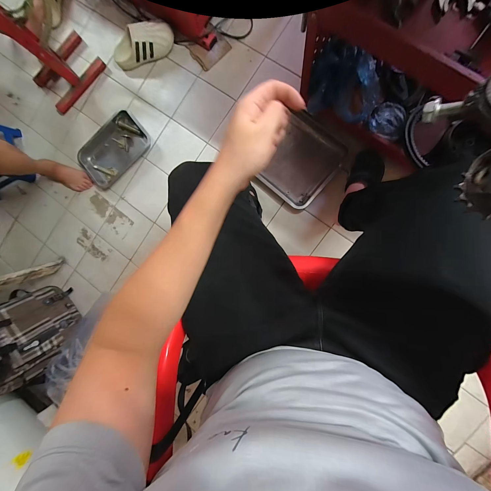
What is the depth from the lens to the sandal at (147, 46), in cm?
86.7
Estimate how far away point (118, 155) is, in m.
0.906
